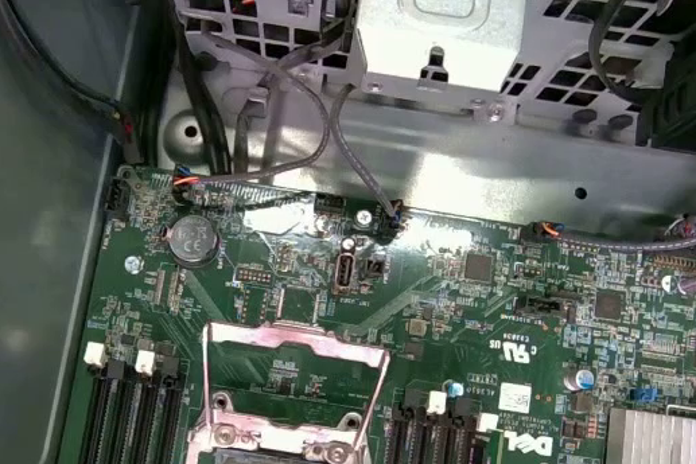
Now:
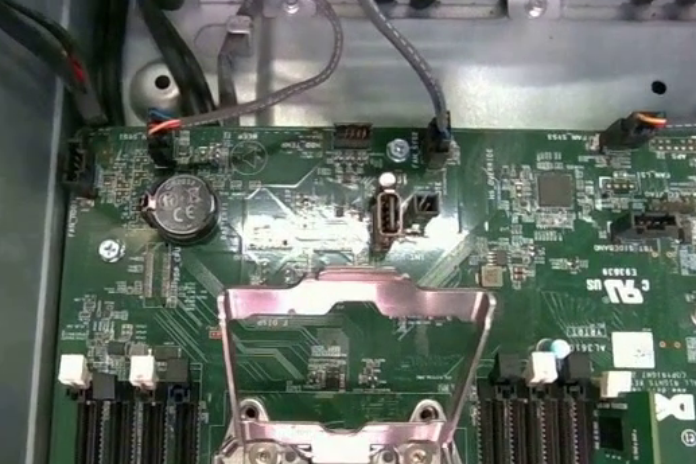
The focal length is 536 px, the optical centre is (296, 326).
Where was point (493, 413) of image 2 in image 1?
[399, 430]
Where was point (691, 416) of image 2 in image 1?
[548, 453]
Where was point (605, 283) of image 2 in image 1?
[503, 344]
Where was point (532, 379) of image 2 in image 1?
[427, 410]
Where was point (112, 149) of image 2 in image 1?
[144, 184]
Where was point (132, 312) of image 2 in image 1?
[143, 314]
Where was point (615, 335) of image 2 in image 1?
[503, 385]
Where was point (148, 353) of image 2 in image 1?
[151, 347]
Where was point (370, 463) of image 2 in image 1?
[303, 452]
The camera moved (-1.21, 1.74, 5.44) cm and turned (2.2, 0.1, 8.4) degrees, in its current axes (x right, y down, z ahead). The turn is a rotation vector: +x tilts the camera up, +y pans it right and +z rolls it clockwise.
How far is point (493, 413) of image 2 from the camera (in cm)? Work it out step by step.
Same point in image 1: (399, 430)
Lens distortion: small
With the camera's turn undone = (399, 430) rotated by (-2.2, -0.1, -8.4) degrees = (415, 435)
Parallax in x = 415 - 493 = -78 px
Pixels from centre = 415 - 296 = 119 px
Depth = (focal length * move right - pixels from centre * move ahead) / parallax = (536 * (-1.21) - 119 * 5.44) / (-78) = (-648.56 - 647.36) / (-78) = -1295.92 / (-78) = 16.6 cm
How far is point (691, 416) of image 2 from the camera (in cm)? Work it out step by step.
Same point in image 1: (548, 453)
Lens distortion: small
With the camera's turn undone = (548, 453) rotated by (-2.2, -0.1, -8.4) degrees = (566, 436)
Parallax in x = 566 - 691 = -125 px
Pixels from centre = 566 - 296 = 270 px
Depth = (focal length * move right - pixels from centre * move ahead) / parallax = (536 * (-1.21) - 270 * 5.44) / (-125) = (-648.56 - 1468.8) / (-125) = -2117.36 / (-125) = 16.9 cm
